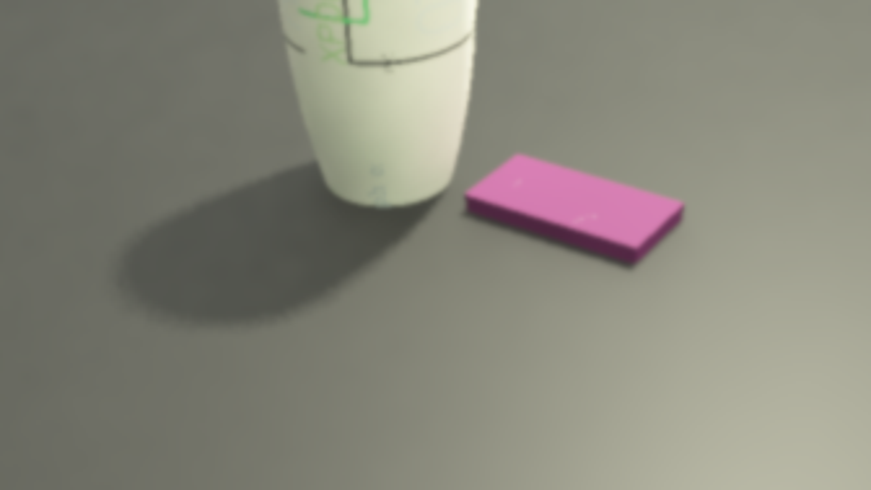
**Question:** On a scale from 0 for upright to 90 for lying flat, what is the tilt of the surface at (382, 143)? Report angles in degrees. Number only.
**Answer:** 10

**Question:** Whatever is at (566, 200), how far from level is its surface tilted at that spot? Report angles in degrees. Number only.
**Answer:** 0

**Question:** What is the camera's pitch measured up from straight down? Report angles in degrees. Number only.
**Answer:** 59

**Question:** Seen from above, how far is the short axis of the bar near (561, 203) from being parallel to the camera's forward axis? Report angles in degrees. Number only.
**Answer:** 35

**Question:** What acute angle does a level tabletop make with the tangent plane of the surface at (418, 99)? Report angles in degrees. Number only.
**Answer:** 83

